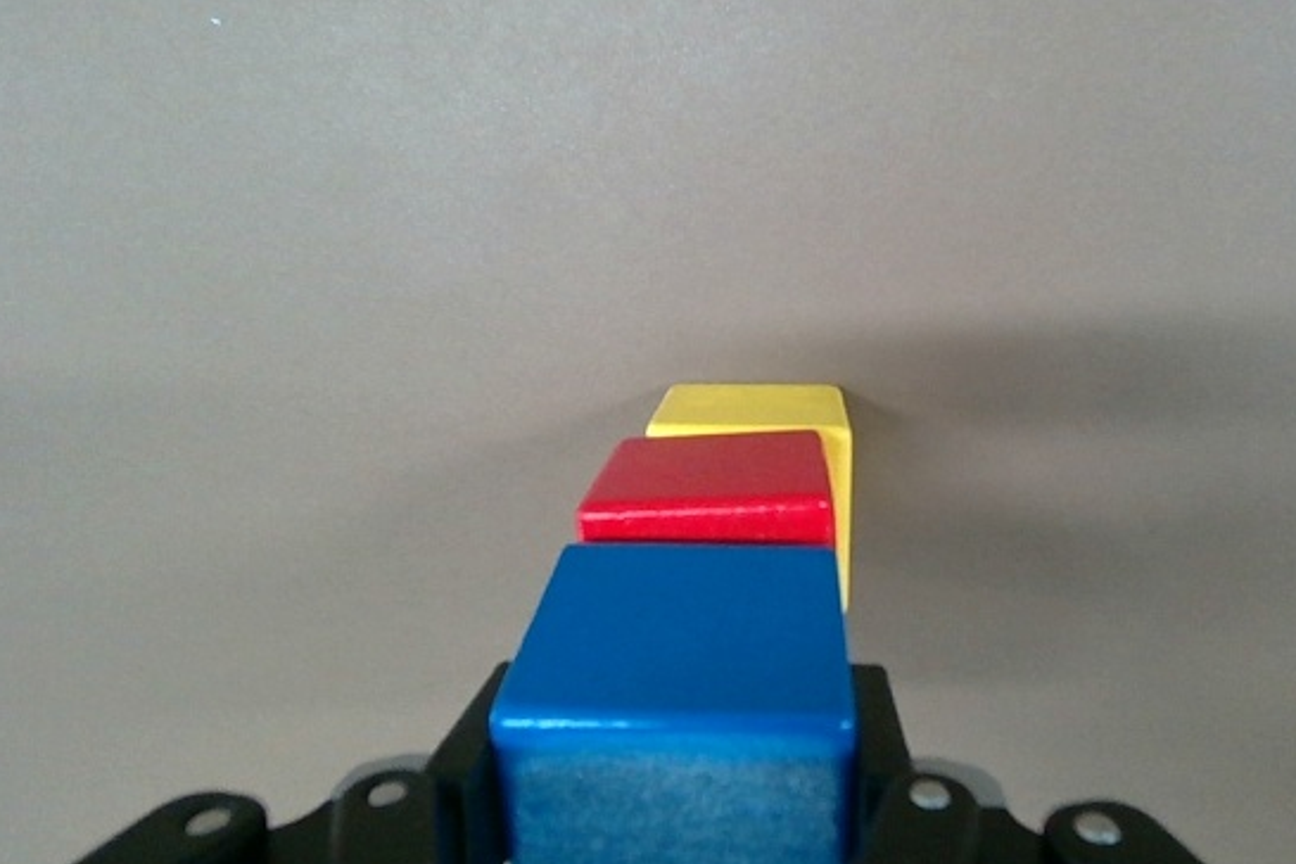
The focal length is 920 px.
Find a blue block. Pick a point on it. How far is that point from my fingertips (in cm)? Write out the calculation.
Where the fingertips would meet: at (695, 715), depth ≈ 16.4 cm
Blue block: at (672, 715), depth ≈ 12.1 cm
Ahead = object depth - fingertip depth = 12.1 - 16.4 = -4.3 cm
Right of the fingertips ≈ 0.0 cm
Down from the fingertips ≈ -1.5 cm
Total distance = √(ahead² + right² + down²) = √((-4.3)² + 0.0² + (-1.5)²) = 4.6 cm
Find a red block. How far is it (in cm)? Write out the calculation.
Position in the image: (720, 485)
Opposite edges: (595, 482), (830, 489)
Size in pixels = √((830 - 595)² + (489 - 482)²) = 235 px
True size ≈ 4.7 cm
Distance from the camera = focal length · true size / size in pixels = 920 · 4.7 / 235 = 18.4 cm
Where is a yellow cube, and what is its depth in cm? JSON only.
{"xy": [694, 411], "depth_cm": 23.4}
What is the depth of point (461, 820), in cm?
12.0
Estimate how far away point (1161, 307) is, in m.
0.259
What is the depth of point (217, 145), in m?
0.259
